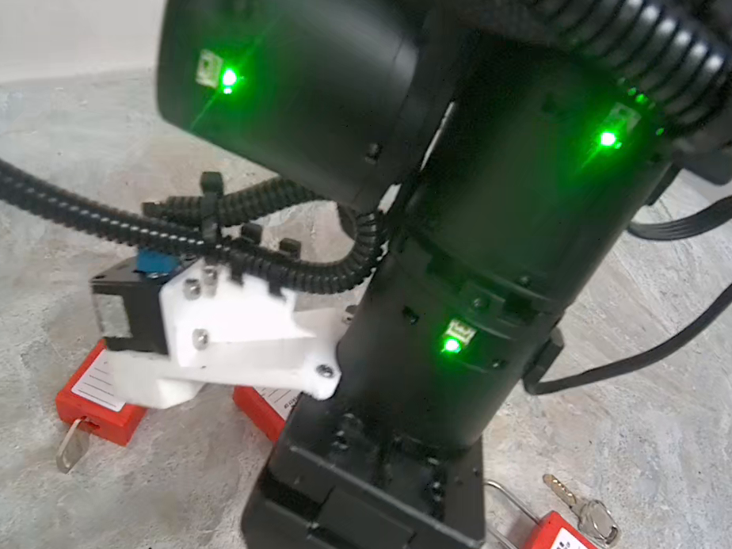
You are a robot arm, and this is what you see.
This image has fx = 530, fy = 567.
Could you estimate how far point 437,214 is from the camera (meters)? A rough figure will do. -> Point 437,214 is at a depth of 0.15 meters.
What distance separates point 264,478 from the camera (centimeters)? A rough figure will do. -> Relative to the camera, point 264,478 sits at a depth of 15 centimeters.
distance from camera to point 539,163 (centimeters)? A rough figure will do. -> Measured from the camera, point 539,163 is 13 centimeters away.
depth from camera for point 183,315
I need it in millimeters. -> Looking through the camera, point 183,315 is about 178 millimeters away.
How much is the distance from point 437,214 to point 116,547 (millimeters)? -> Straight-line distance, point 437,214 to point 116,547: 213 millimeters.
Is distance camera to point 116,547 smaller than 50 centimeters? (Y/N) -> Y
